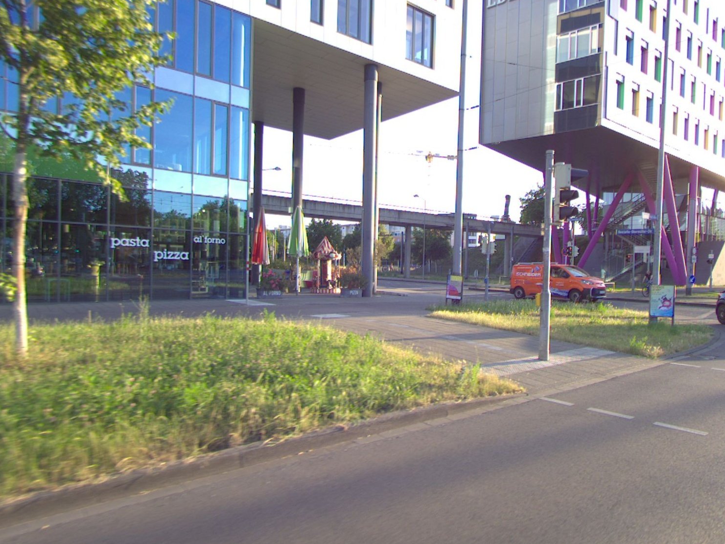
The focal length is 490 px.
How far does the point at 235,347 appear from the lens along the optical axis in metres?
6.35

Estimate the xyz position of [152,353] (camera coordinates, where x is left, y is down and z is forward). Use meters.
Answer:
(2.79, 1.04, 6.53)

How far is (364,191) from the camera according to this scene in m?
23.1

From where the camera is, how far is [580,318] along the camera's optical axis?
45.4 ft

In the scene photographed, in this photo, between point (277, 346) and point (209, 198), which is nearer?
point (277, 346)

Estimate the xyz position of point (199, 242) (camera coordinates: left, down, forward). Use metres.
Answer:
(6.84, -1.21, 20.67)

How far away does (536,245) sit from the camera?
72043mm

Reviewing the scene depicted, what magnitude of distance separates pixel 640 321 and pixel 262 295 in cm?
1342

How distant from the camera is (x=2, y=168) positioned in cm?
1460

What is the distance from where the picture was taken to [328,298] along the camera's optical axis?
1977cm

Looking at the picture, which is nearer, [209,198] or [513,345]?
[513,345]

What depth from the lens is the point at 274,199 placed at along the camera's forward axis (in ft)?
142

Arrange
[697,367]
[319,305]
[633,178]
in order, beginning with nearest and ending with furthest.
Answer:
[697,367] < [319,305] < [633,178]

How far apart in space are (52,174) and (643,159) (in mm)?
49606

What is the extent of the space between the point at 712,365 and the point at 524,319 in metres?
4.60

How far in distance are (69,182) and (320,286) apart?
12695mm

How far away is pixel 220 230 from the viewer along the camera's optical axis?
18496 millimetres

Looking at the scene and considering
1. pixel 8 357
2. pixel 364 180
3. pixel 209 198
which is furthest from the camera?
pixel 364 180

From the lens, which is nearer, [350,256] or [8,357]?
[8,357]

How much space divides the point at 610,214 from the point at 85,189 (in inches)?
2121

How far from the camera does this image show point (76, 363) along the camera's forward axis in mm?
6103

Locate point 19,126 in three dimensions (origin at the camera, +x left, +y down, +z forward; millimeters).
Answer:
(4079, -1667, 5918)

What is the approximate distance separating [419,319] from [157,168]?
35.9ft
